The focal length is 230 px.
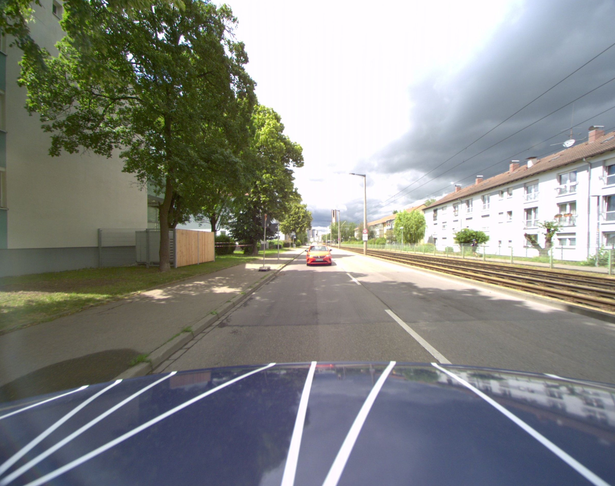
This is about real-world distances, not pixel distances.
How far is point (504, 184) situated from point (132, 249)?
3624cm

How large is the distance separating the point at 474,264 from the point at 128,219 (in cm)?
2257

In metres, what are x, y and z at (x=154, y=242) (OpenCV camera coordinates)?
(-7.98, -0.03, 12.46)

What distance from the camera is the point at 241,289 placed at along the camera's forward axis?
8.31 m

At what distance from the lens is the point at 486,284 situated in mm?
9224

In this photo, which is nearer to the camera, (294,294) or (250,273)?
(294,294)

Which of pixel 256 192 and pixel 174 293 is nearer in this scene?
pixel 174 293

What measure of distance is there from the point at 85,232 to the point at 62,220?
1046mm

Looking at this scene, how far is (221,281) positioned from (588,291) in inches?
531

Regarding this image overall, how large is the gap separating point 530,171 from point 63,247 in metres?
39.2

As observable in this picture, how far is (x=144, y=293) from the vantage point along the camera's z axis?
724 cm

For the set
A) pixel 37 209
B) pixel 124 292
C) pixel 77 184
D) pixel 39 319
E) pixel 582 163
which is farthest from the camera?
pixel 582 163

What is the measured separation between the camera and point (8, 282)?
8.20m

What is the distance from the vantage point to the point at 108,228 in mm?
12165

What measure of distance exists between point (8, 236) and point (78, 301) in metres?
5.45

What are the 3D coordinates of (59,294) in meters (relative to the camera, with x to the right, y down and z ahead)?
(-6.86, 1.43, 6.67)

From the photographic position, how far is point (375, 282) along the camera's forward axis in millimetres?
9612

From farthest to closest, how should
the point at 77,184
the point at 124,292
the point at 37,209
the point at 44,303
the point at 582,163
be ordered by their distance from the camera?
1. the point at 582,163
2. the point at 77,184
3. the point at 37,209
4. the point at 124,292
5. the point at 44,303

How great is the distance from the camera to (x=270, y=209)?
85.4ft

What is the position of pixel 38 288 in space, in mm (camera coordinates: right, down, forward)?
(-8120, 1389, 7310)

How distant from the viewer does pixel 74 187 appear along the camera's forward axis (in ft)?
34.7

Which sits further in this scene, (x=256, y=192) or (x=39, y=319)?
(x=256, y=192)

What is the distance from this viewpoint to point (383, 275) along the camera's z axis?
11.5 meters
